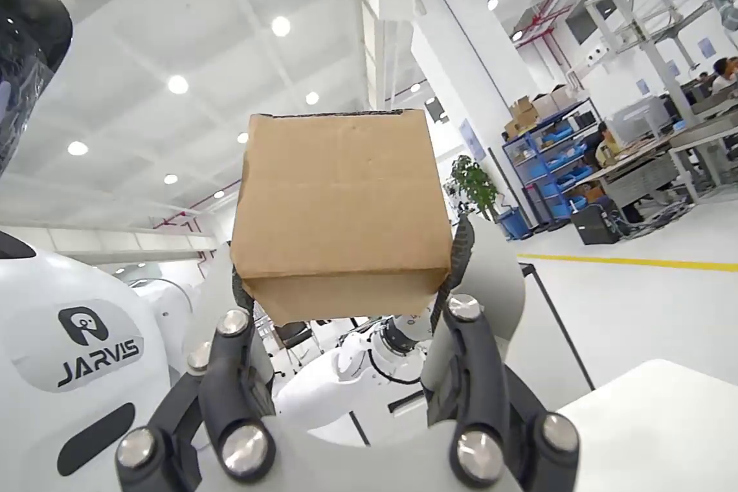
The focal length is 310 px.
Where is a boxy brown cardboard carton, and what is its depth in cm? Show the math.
Pixel: (343, 227)
Endpoints: (236, 221), (446, 213)
Apparent span = √((446 - 236)² + (221 - 213)²) = 210 px
Actual span ≈ 7.7 cm
Distance from the camera = focal length × actual span / apparent span = 310 × 7.7 / 210 = 11.4 cm
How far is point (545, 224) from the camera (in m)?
5.036
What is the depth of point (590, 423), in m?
0.594
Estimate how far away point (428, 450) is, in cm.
6.1
